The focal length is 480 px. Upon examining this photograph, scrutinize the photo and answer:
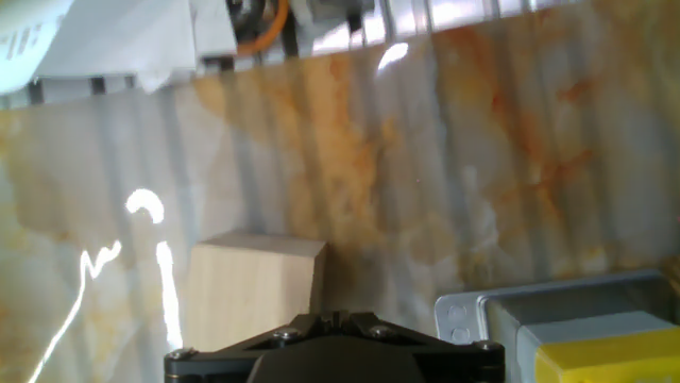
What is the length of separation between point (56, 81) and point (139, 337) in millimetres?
162

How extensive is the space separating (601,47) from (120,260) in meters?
0.31

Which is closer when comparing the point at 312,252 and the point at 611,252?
the point at 312,252

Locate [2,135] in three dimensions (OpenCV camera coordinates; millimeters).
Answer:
(-208, -31, 293)

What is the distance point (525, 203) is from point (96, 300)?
261 millimetres

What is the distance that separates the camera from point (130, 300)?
29.0 centimetres

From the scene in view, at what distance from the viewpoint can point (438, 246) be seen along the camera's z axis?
0.920 ft

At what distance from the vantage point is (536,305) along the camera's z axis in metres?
0.27

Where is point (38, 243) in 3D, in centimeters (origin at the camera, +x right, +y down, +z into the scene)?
(-18.4, 3.4, 29.2)

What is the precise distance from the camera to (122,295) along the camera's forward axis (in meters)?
0.29

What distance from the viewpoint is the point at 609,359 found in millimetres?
204

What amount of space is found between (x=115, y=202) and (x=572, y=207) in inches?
10.57

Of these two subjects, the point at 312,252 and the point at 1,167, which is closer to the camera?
the point at 312,252

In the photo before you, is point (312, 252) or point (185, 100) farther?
point (185, 100)

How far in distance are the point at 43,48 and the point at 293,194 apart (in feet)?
0.53

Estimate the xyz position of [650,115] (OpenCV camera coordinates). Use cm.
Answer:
(17.4, -4.1, 27.3)

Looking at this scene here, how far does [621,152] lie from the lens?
274 millimetres

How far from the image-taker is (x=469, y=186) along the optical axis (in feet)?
0.92

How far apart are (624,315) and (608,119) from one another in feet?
0.36

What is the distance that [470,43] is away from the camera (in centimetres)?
27.9

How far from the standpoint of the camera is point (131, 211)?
0.29 m
